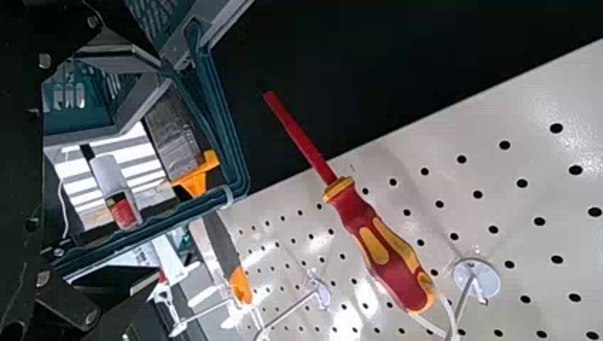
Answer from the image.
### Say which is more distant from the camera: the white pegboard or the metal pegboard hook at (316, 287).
metal pegboard hook

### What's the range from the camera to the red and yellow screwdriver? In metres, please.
0.204

